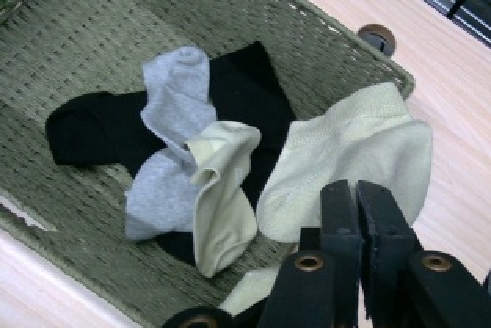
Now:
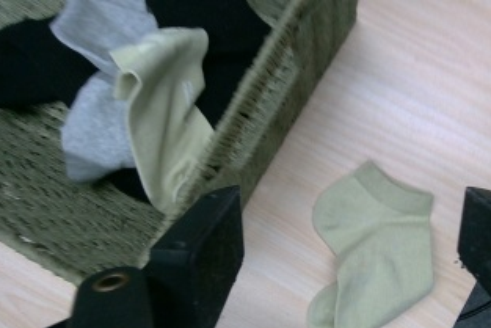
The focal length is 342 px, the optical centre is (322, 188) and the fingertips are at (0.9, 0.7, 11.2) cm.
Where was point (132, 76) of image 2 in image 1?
[213, 172]
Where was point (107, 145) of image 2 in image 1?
[165, 212]
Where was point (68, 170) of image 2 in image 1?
[126, 228]
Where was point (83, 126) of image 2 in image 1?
[148, 195]
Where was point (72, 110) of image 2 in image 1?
[140, 179]
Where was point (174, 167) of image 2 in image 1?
[217, 236]
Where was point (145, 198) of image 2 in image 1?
[190, 260]
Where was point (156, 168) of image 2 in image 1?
[205, 238]
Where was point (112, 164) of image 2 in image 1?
[165, 228]
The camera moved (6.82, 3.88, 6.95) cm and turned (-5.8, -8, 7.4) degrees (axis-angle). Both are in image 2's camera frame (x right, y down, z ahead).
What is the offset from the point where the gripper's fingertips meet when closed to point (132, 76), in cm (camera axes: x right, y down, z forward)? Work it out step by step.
Match in image 1: (213, 172)
Lens distortion: small
With the camera's turn undone = (213, 172) rotated by (5.8, 8, -7.4) degrees = (260, 149)
Disparity in x = 260 - 132 = 128 px
Pixels from centre = 260 - 322 = -62 px
Depth = (focal length * move right - pixels from centre * move ahead) / disparity = (342 * 6.82 - (-62) * 6.95) / 128 = (2332.44 - (-430.9)) / 128 = 2763.34 / 128 = 21.6 cm
Right of the camera = (x - centre x) * depth / focal length = (132 - 322) * 21.6 / 342 = -12.0 cm
Down from the camera = (y - centre y) * depth / focal length = (76 - 188) * 21.6 / 342 = -7.1 cm
Offset = (right, down, depth) - fingertips = (-12.0, -7.1, 21.6) - (0.9, 0.7, 11.2) = (-12.9, -7.8, 10.4) cm
Would closing now pinch that exact spot? no
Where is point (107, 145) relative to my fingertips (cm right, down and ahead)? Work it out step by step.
Match in image 1: (165, 212)
Lens distortion: small
With the camera's turn undone = (165, 212) rotated by (5.8, 8, -7.4) degrees = (222, 193)
Disparity in x = 222 - 107 = 115 px
Pixels from centre = 222 - 322 = -100 px
Depth = (focal length * move right - pixels from centre * move ahead) / disparity = (342 * 6.82 - (-100) * 6.95) / 115 = (2332.44 - (-695)) / 115 = 3027.44 / 115 = 26.3 cm
Right of the camera ≈ -16.7 cm
Down from the camera ≈ -3.3 cm
Offset = (right, down, depth) - fingertips = (-16.7, -3.3, 26.3) - (0.9, 0.7, 11.2) = (-17.6, -4.0, 15.1) cm
Would closing now pinch that exact spot? no
